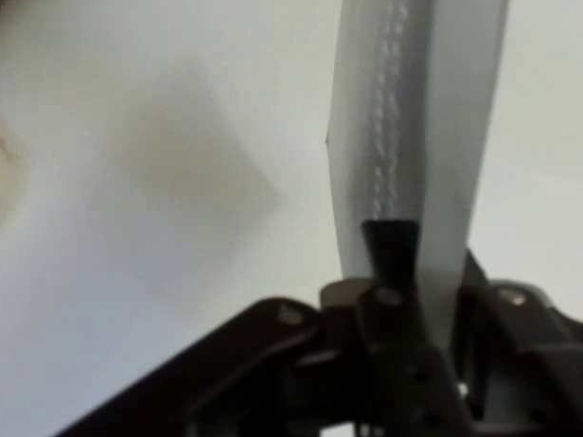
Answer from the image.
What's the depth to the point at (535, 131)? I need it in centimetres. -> Somewhere near 41cm.
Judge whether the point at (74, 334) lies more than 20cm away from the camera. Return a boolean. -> True
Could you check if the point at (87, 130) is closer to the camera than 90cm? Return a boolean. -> True
